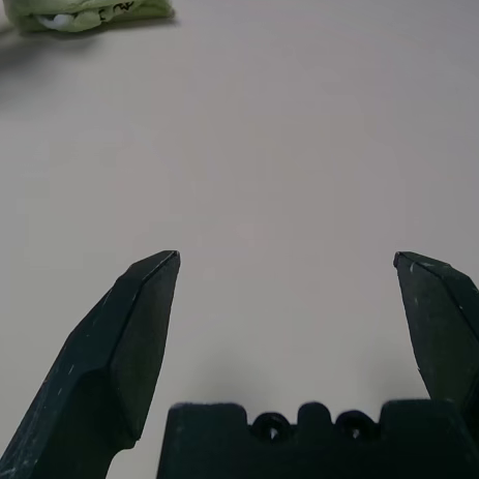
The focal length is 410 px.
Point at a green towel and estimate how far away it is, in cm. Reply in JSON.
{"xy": [95, 3], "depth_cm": 40.3}
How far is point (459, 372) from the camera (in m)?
0.084
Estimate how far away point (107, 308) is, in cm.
8.8
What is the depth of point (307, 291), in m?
0.220
